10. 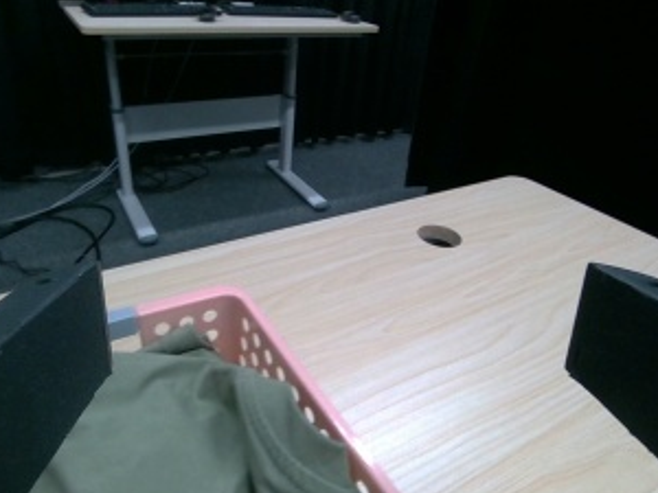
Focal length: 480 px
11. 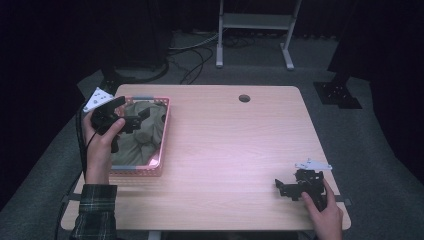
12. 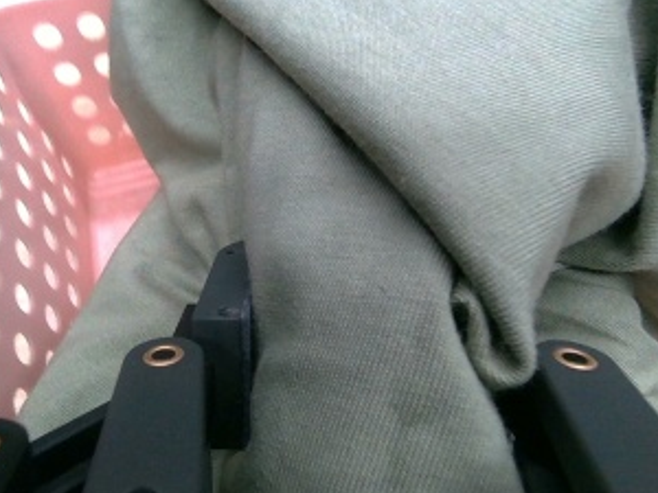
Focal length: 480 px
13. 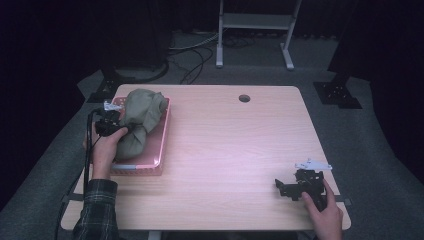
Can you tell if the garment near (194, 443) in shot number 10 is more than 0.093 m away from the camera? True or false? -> True
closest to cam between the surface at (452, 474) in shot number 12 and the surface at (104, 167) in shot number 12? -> The surface at (452, 474) in shot number 12
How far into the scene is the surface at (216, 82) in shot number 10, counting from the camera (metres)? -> Around 2.180 m
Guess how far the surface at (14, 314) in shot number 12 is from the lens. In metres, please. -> Around 0.122 m
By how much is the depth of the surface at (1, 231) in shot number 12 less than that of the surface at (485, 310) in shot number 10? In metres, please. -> 0.319 m
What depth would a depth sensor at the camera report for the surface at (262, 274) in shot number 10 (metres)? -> Around 0.456 m
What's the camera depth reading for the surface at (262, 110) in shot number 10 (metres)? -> Around 2.132 m
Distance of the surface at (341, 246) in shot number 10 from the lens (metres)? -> Around 0.513 m
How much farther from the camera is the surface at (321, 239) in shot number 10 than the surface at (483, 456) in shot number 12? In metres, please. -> 0.457 m
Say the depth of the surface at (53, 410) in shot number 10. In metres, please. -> Around 0.069 m
